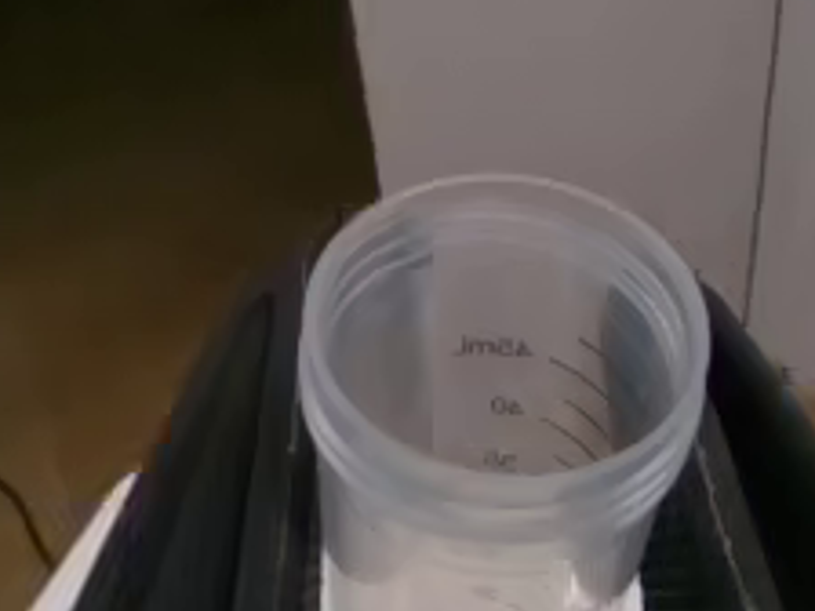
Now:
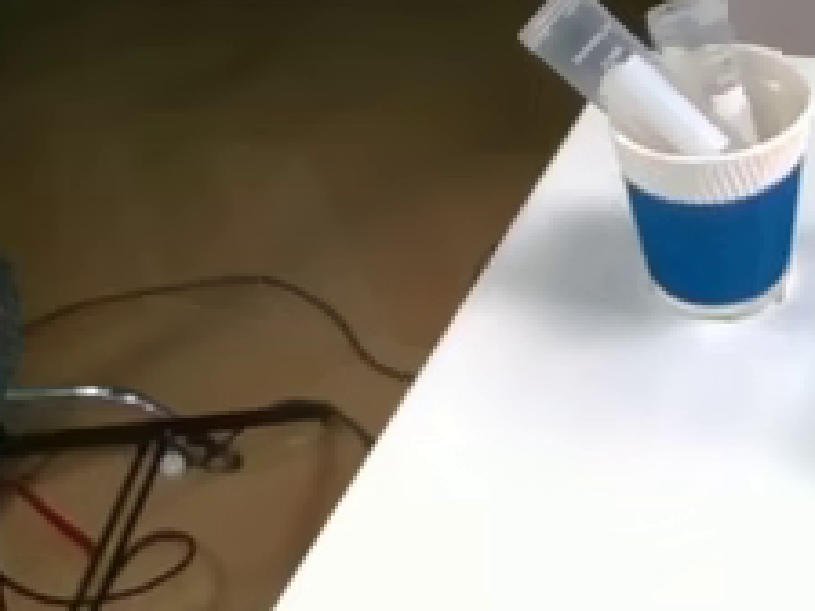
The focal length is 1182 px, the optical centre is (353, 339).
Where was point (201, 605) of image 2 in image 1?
out of view
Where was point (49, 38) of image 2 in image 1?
out of view
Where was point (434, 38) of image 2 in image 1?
[161, 164]
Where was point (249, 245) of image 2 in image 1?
out of view
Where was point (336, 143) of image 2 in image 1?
[43, 284]
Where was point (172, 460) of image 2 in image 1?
out of view
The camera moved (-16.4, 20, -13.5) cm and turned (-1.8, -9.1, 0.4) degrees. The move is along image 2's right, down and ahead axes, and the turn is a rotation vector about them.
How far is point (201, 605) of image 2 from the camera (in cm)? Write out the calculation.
Match in image 1: out of view, so can't triangulate
Estimated depth ≈ 140.7 cm
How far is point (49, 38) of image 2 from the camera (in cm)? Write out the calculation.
Match in image 1: out of view, so can't triangulate
Estimated depth ≈ 273.0 cm
